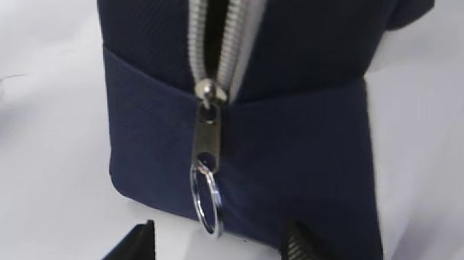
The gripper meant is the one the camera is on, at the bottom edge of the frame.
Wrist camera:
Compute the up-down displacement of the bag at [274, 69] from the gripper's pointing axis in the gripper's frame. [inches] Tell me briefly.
Just 2 in up.
